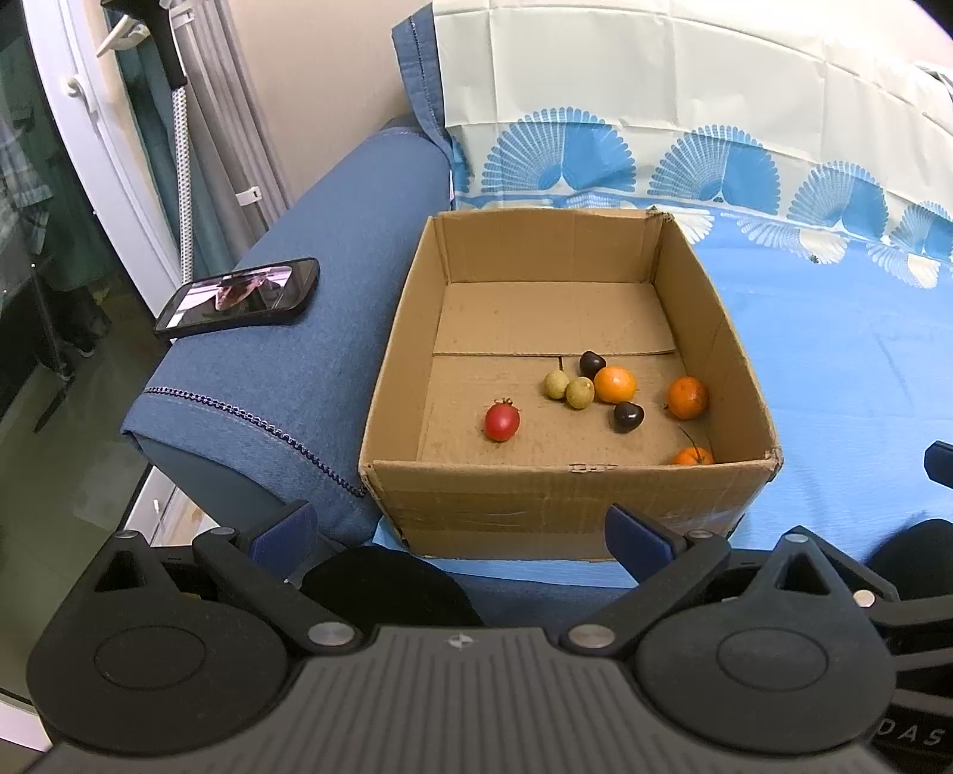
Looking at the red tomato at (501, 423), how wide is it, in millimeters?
34

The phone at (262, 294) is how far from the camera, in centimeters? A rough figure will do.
34

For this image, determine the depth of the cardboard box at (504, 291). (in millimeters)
536

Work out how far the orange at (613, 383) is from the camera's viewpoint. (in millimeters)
392

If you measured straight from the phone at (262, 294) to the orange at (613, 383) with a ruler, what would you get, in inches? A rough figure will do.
13

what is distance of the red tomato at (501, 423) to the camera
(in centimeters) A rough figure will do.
38

